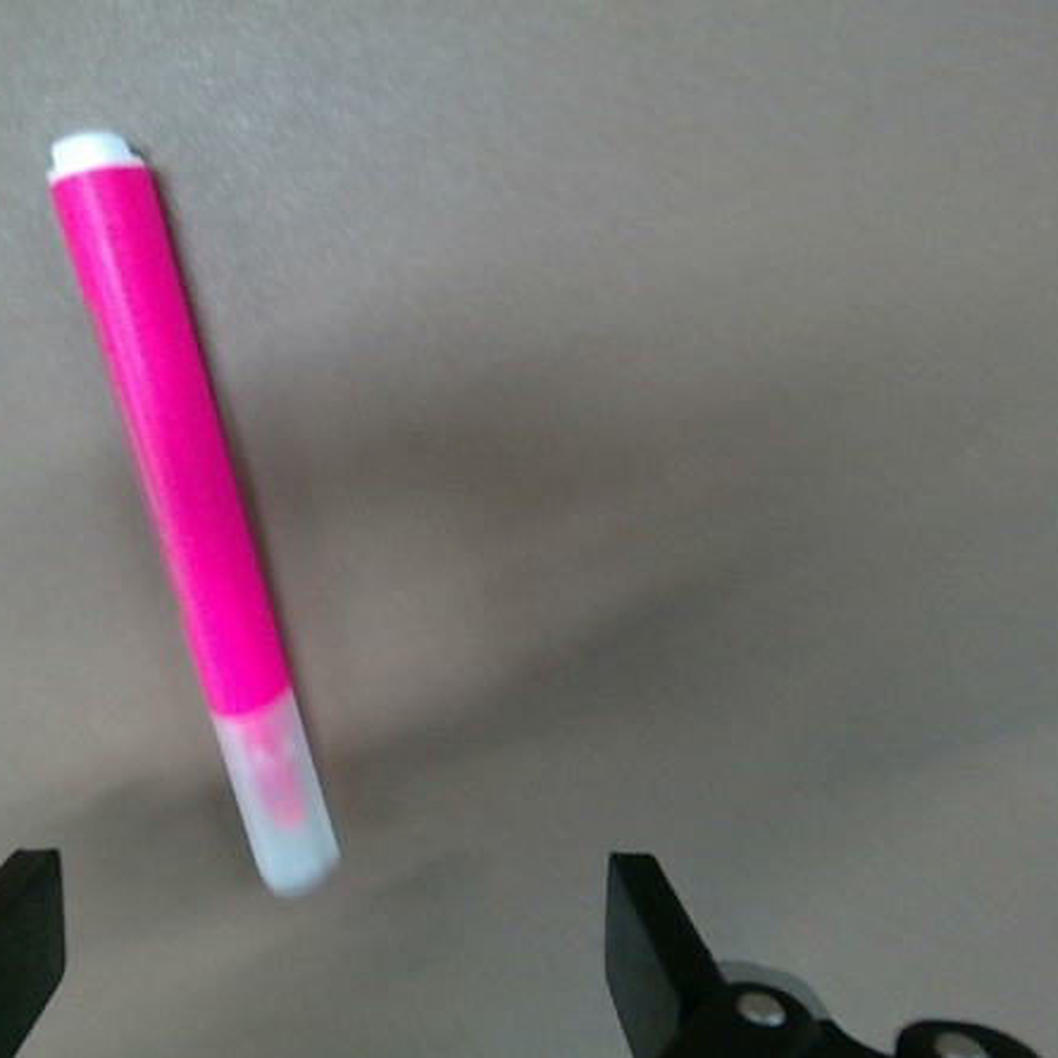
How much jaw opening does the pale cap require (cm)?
1.5 centimeters
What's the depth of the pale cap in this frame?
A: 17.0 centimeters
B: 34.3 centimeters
A
